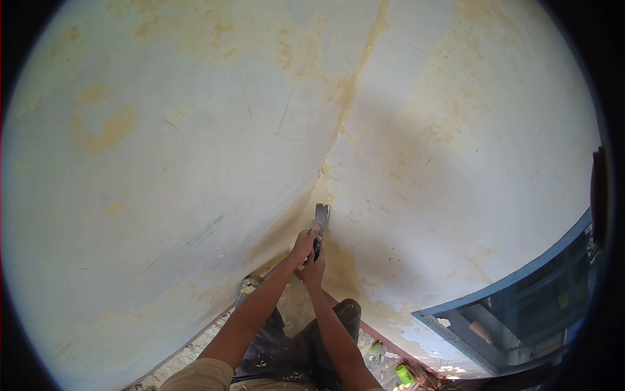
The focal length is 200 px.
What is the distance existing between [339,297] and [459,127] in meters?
0.82

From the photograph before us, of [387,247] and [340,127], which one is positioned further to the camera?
[387,247]

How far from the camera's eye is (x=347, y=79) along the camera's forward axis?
288 millimetres

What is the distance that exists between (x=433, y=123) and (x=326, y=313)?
0.47 meters

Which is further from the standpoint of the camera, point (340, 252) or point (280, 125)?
point (340, 252)

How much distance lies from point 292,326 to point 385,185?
2.795 feet

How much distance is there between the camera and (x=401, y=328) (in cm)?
64.5

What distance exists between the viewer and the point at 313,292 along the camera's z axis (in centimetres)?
47.4

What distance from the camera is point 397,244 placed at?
1.492ft

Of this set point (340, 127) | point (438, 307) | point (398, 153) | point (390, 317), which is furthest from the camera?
point (390, 317)

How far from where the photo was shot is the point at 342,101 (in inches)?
13.06

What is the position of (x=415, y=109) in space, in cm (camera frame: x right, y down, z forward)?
(19.1, -14.7, 27.0)

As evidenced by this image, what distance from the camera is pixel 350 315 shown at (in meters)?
0.57

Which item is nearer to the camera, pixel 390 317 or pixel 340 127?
pixel 340 127

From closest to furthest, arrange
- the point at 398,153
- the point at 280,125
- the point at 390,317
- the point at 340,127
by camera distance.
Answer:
the point at 280,125
the point at 398,153
the point at 340,127
the point at 390,317

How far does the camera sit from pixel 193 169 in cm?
17.8

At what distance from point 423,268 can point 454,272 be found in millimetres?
90

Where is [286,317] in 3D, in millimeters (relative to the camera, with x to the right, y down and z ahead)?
(-77, 612, 889)

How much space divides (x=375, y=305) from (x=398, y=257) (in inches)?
13.50

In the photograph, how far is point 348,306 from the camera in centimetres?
60.7

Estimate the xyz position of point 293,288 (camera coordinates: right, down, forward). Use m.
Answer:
(-0.043, 0.478, 0.975)

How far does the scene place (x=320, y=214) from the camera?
564 mm

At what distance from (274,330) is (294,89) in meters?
0.58
